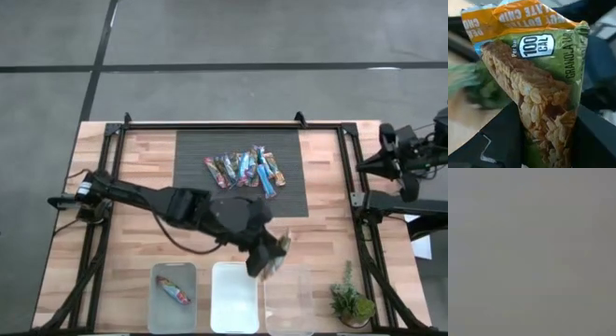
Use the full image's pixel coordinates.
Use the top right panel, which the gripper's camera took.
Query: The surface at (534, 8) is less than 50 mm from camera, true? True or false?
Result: False
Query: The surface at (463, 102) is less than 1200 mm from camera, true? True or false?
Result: True
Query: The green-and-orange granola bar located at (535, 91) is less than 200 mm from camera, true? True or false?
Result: True
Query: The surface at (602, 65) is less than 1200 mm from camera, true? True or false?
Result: False
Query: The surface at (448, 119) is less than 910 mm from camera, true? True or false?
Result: True
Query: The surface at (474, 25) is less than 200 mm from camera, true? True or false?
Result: True
